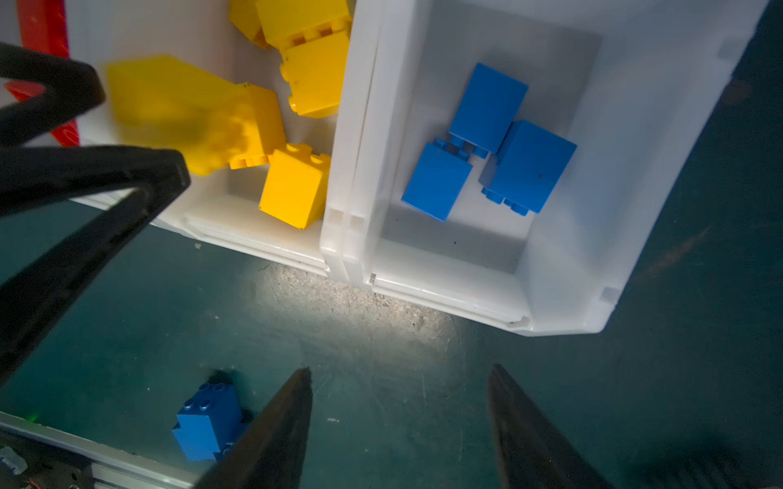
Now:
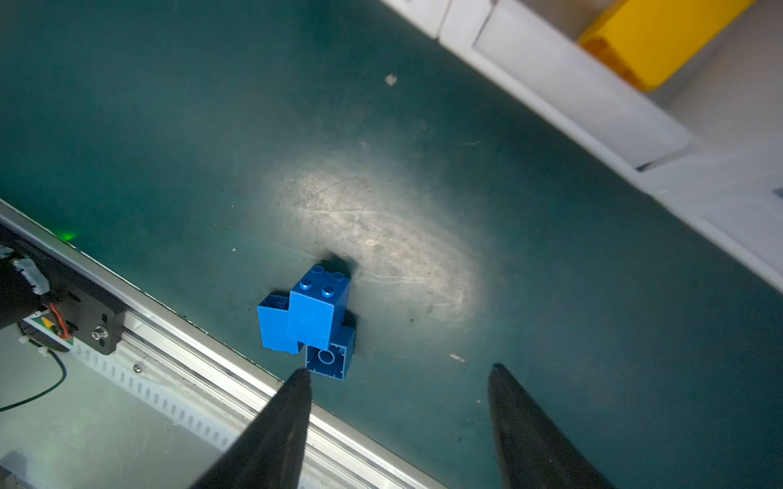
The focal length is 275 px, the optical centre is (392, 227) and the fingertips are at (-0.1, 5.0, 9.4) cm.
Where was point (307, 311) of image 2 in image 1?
[194, 425]
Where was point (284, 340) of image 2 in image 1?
[200, 451]
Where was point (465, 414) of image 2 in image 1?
[364, 464]
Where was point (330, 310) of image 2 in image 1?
[207, 420]
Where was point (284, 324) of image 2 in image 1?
[190, 439]
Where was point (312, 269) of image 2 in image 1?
[199, 388]
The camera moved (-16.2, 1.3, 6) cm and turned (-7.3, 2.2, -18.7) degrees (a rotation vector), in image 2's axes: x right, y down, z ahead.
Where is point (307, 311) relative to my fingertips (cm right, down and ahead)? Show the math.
Match in image 1: (194, 425)
Lens distortion: small
Without the rotation = (194, 425) rotated by (7.3, -2.2, 18.7) degrees = (145, 311)
Shift in x = 145 - 307 = -162 px
Pixels from centre = 145 - 392 = -247 px
Depth = (focal length * move right - pixels from centre * move ahead) / shift = (275 * (-16.2) - (-247) * 6) / (-162) = (-4455 - (-1482)) / (-162) = -2973 / (-162) = 18.4 cm
Right of the camera ~ -5.7 cm
Down from the camera ~ 5.3 cm
From the fingertips = (right, down, depth) - fingertips = (-5.7, 5.3, 18.4) - (-0.1, 5.0, 9.4) = (-5.6, 0.3, 9.0) cm
Is that point where the fingertips would close? no
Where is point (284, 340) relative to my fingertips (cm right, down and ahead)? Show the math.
Match in image 1: (200, 451)
Lens distortion: small
Without the rotation = (200, 451) rotated by (7.3, -2.2, 18.7) degrees = (145, 335)
Shift in x = 145 - 284 = -139 px
Pixels from centre = 145 - 392 = -247 px
Depth = (focal length * move right - pixels from centre * move ahead) / shift = (275 * (-16.2) - (-247) * 6) / (-139) = (-4455 - (-1482)) / (-139) = -2973 / (-139) = 21.4 cm
Right of the camera ~ -8.5 cm
Down from the camera ~ 8.3 cm
From the fingertips = (right, down, depth) - fingertips = (-8.5, 8.3, 21.4) - (-0.1, 5.0, 9.4) = (-8.4, 3.3, 12.0) cm
Is that point where the fingertips would close? no
